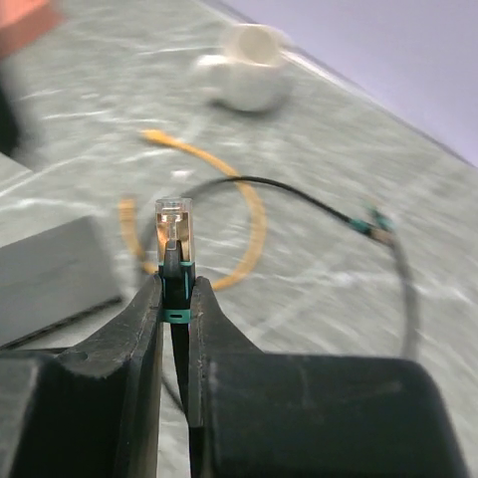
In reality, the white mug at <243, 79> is 11.2 cm wide.
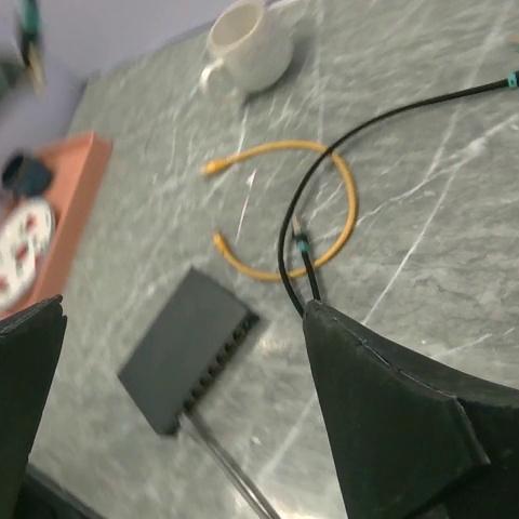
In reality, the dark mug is 9.8 cm wide.
